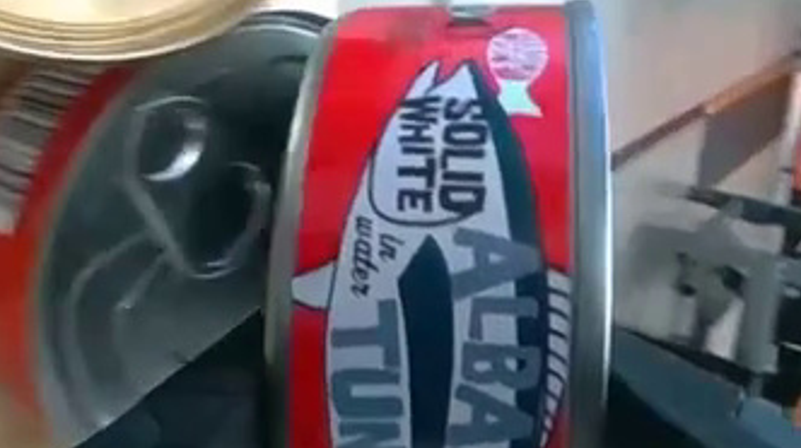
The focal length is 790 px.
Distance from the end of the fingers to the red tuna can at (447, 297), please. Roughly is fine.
0.03 meters

